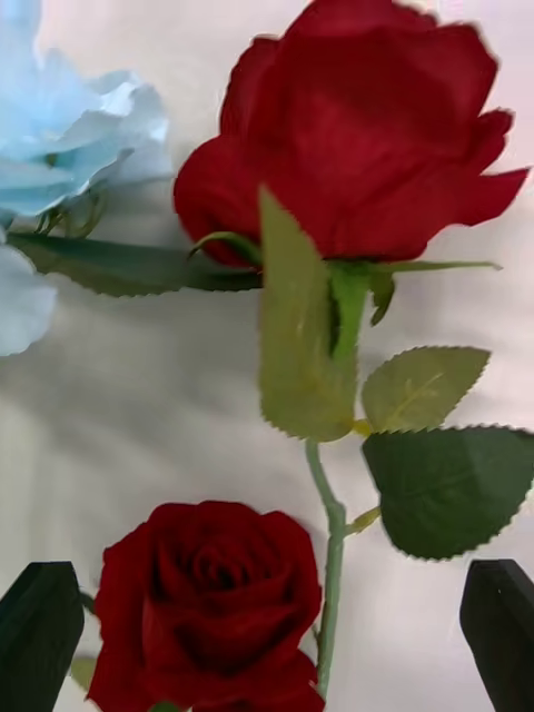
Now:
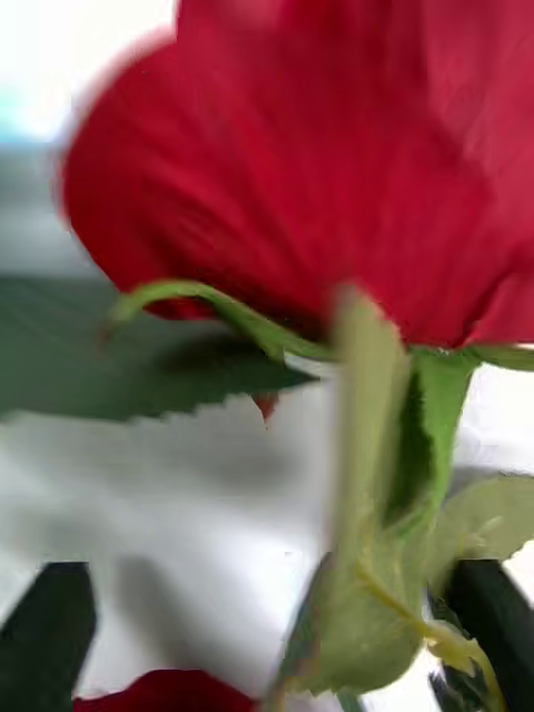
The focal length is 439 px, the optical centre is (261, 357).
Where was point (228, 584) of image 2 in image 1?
[258, 444]
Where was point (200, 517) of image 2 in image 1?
[240, 401]
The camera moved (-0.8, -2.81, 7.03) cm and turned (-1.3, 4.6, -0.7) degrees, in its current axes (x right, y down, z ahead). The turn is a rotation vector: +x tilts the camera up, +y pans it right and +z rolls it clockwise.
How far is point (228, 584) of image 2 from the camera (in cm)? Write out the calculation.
In image 1: (258, 444)
Lens distortion: small
Corrected for the turn = (258, 444) rotated by (1.3, -4.6, 0.7) degrees = (222, 434)
Parallax in y = 434 − 584 = -150 px
Pixels from centre = 434 − 357 = 77 px
Depth = (focal length × move down − pixels from centre × move ahead) / parallax = (439 × (-2.81) − 77 × 7.03) / (-150) = (-1233.59 − 541.31) / (-150) = -1774.9 / (-150) = 11.8 cm
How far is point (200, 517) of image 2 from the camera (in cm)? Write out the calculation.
In image 1: (240, 401)
Lens distortion: small
Corrected for the turn = (240, 401) rotated by (1.3, -4.6, 0.7) degrees = (204, 391)
Parallax in y = 391 − 517 = -126 px
Pixels from centre = 391 − 357 = 34 px
Depth = (focal length × move down − pixels from centre × move ahead) / parallax = (439 × (-2.81) − 34 × 7.03) / (-126) = (-1233.59 − 239.02) / (-126) = -1472.61 / (-126) = 11.7 cm
